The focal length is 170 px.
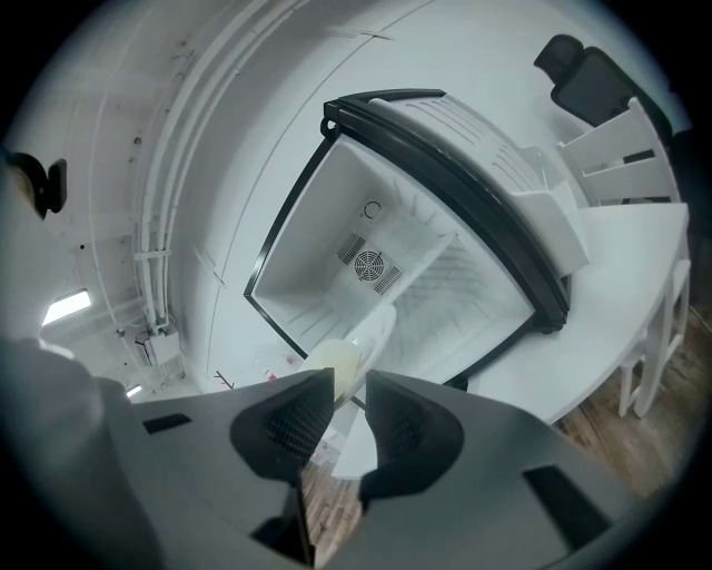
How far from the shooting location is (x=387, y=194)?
1.204ft

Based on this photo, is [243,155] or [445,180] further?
[243,155]

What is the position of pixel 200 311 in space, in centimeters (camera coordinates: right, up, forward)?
(-189.3, -32.5, 168.2)

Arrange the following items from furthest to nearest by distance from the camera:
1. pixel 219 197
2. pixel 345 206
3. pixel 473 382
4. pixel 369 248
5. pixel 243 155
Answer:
pixel 219 197 > pixel 243 155 > pixel 369 248 > pixel 345 206 > pixel 473 382

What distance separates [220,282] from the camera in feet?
4.54

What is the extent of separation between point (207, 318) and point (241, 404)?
2.38 meters

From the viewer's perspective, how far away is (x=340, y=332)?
45.4 centimetres

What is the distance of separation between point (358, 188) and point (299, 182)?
0.523ft

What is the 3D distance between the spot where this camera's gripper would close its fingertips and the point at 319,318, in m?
0.34

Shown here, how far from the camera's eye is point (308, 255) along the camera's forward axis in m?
0.43

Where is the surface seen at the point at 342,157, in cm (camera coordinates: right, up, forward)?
(-1.6, 21.5, 24.3)

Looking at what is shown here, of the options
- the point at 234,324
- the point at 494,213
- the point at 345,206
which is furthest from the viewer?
the point at 234,324

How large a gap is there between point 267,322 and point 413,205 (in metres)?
0.40

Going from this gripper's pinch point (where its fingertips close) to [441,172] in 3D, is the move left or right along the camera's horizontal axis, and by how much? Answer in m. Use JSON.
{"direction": "right", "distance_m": 0.111}

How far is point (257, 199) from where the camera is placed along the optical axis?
40.64 inches

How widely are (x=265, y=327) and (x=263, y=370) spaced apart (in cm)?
34.6

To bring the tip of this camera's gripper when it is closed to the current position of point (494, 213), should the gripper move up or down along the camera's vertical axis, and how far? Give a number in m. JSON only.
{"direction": "up", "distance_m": 0.135}

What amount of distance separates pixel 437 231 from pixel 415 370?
30.7 cm

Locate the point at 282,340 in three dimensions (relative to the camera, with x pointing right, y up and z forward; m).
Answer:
(-0.576, -0.454, 1.298)

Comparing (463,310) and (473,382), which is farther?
(463,310)

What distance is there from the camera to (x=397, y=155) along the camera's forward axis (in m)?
0.18

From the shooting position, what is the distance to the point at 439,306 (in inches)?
16.67

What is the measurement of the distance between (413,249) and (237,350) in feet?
6.55

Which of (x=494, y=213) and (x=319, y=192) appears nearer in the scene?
(x=494, y=213)

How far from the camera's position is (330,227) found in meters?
0.41

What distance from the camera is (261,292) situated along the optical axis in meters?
0.37

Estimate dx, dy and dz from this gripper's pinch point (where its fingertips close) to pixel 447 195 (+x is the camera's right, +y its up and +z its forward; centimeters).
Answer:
(12.7, 16.5, 7.2)
